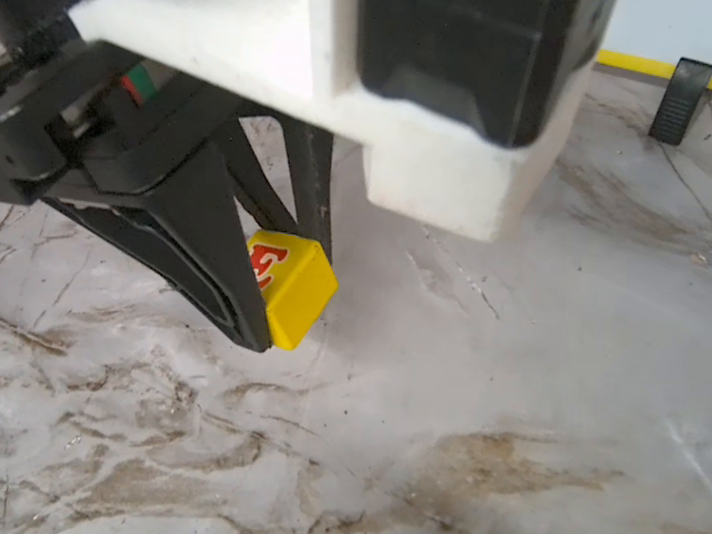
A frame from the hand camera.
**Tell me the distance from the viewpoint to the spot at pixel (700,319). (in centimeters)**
23.8

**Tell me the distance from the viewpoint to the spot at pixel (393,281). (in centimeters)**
26.1

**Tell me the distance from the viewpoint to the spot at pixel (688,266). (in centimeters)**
25.1

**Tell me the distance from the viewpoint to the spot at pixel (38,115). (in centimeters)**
10.9

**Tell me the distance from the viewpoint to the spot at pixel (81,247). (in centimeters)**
29.2

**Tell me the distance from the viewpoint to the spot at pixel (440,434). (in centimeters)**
22.0

